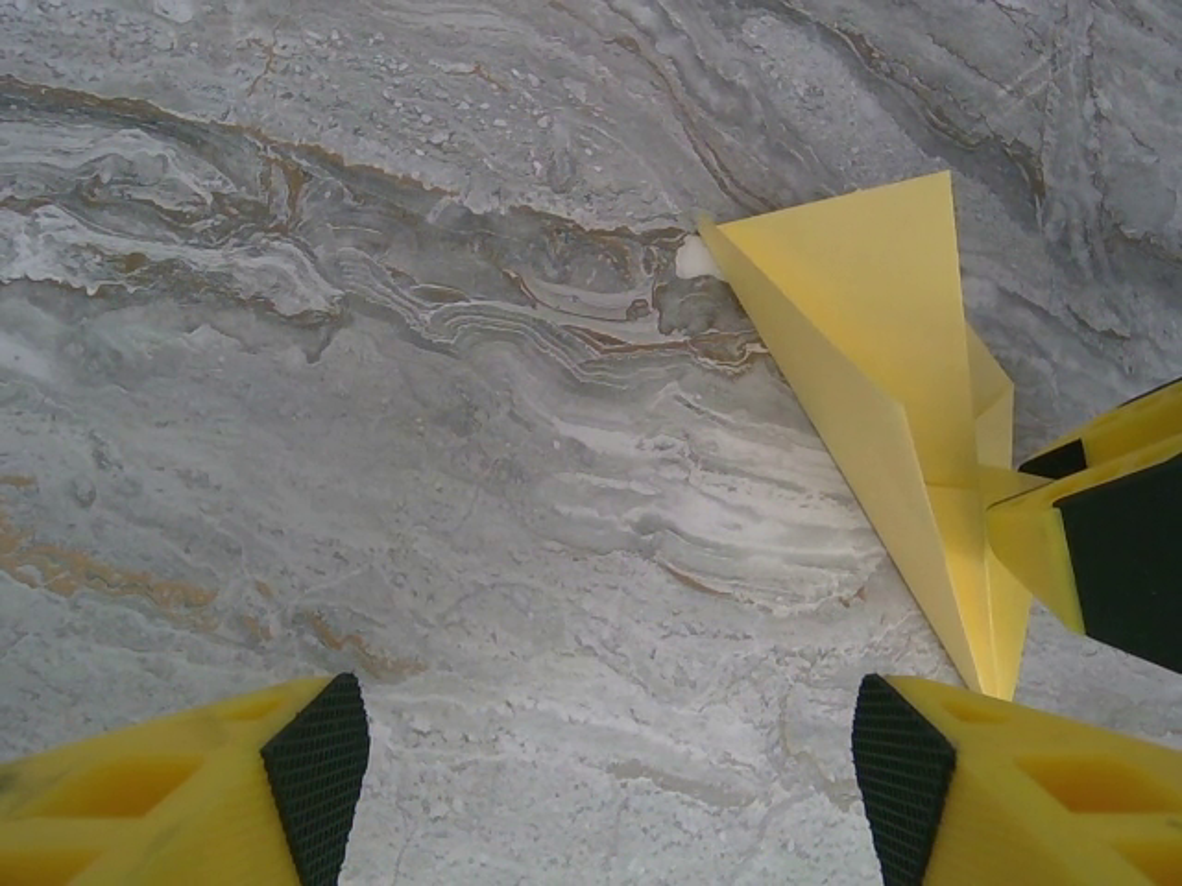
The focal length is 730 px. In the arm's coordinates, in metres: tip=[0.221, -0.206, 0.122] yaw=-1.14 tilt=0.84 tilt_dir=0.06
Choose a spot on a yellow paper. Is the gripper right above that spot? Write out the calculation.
Yellow paper: at (846, 281)
Going straight down, the gripper lands at: (454, 700)
Offset right in the picture ≈ 0.118 m
Offset up in the picture ≈ 0.133 m
Picture right, in the arm's axes = (cos(yaw), sin(yaw)) = (cos(-1.14), sin(-1.14)) = (0.418, -0.909)
Picture up, in the arm's axes = (-sin(yaw), cos(yaw)) = (0.909, 0.418)
Move = offset right × picture right + offset up × picture up = 0.118 × (0.418, -0.909) + 0.133 × (0.909, 0.418) = (0.170, -0.052) m
New position = tip + move = (0.221, -0.206) + (0.170, -0.052) = (0.391, -0.258) m
Distance to move = √(0.170² + (-0.052)²) = 0.178 m
Lined up (within 0.02 m)? 0.178 ≥ 0.02, so no
